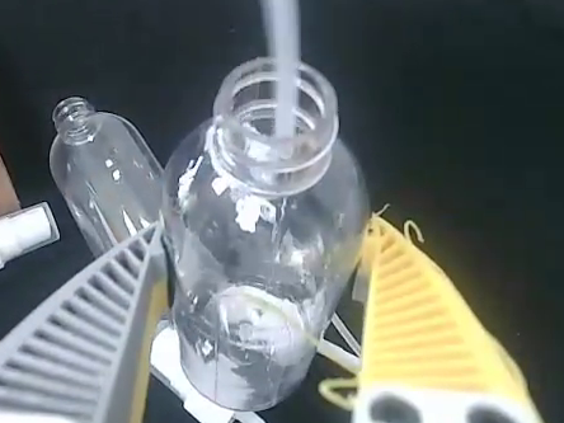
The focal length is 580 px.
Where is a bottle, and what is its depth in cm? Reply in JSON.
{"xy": [264, 211], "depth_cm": 9.8}
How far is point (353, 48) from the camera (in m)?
0.35
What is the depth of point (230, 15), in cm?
37.1
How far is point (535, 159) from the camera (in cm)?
30.3
